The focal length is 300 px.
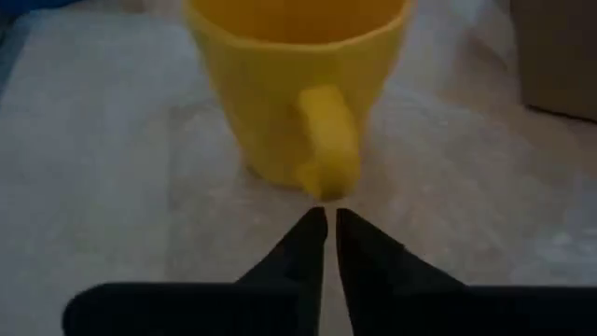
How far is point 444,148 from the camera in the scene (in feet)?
0.662

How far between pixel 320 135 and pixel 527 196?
0.160 m

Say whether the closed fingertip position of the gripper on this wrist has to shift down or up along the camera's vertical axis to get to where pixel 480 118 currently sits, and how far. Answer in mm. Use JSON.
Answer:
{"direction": "up", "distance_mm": 56}

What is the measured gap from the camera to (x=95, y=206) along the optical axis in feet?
0.573

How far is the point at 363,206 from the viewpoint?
6.89 inches

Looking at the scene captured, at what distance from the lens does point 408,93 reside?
0.235 metres

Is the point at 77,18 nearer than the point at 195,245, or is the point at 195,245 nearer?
the point at 195,245

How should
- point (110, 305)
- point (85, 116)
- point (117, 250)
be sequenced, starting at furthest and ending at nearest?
point (85, 116)
point (117, 250)
point (110, 305)

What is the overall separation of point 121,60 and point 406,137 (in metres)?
0.243

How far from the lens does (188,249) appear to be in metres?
0.159

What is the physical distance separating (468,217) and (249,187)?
0.421 feet

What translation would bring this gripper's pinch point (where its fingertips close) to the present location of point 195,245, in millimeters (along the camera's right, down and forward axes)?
(-66, 22, 52)

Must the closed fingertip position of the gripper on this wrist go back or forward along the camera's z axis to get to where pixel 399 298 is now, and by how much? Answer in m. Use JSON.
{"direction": "back", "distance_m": 0.057}

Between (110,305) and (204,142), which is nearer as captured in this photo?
(110,305)

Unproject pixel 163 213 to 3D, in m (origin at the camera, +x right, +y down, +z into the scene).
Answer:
(-0.078, 0.025, 0.173)

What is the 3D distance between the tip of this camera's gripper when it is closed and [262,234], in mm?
66

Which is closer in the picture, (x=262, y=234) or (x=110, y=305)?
(x=110, y=305)

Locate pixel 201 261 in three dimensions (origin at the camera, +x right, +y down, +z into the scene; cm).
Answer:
(-5.0, 4.8, 15.5)

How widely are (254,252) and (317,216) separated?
7.5cm

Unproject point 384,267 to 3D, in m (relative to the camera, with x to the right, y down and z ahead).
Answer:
(0.018, 0.021, 0.063)

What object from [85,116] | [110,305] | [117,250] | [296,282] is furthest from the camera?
[85,116]

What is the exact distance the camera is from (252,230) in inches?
6.57

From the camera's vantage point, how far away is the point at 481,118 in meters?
0.219

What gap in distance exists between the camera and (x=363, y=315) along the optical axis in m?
0.072

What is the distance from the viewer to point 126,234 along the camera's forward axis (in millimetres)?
164

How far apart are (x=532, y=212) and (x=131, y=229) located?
228 millimetres

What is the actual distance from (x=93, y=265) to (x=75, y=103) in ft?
0.459
